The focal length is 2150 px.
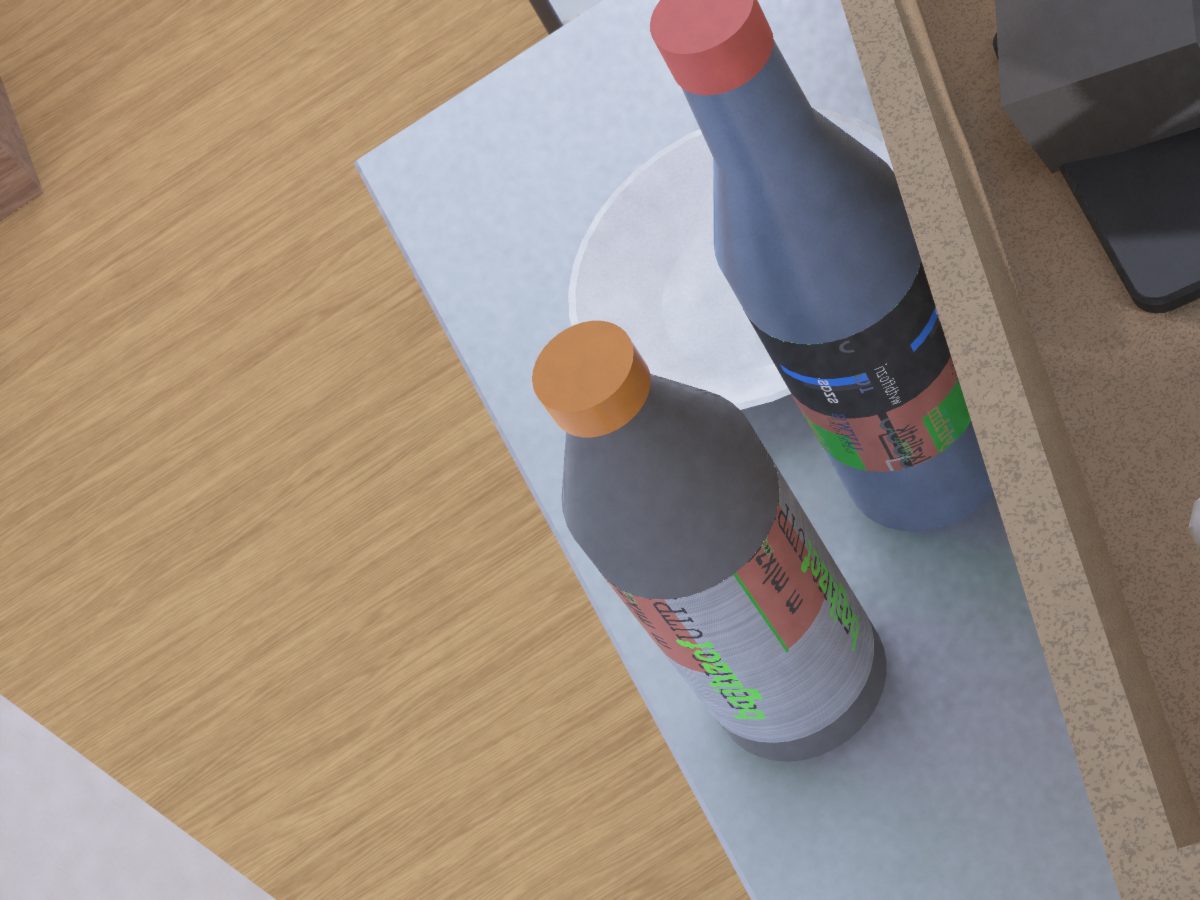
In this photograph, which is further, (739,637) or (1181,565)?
(1181,565)

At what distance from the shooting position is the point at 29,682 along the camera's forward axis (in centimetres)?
218.4

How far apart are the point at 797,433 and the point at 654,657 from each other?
9.9 centimetres

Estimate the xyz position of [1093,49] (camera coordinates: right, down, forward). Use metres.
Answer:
(0.173, -0.140, 0.753)

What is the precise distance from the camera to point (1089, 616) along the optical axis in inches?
17.89

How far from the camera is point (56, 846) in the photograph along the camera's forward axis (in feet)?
3.520

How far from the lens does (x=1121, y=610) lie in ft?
2.025

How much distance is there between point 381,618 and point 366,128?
65.8 centimetres

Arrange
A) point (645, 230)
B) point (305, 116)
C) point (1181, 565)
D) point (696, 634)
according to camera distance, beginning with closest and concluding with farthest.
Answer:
point (696, 634) < point (1181, 565) < point (645, 230) < point (305, 116)

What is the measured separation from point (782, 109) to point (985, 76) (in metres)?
0.265

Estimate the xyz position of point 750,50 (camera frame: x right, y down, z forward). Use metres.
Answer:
(0.041, -0.108, 0.582)

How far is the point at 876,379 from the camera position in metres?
0.673

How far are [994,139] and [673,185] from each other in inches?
4.99

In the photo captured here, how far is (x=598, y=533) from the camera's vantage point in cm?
61.7

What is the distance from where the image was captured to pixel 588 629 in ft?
6.402

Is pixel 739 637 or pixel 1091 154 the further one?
pixel 1091 154

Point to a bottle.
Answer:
(826, 271)

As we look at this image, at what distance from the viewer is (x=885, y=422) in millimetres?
691
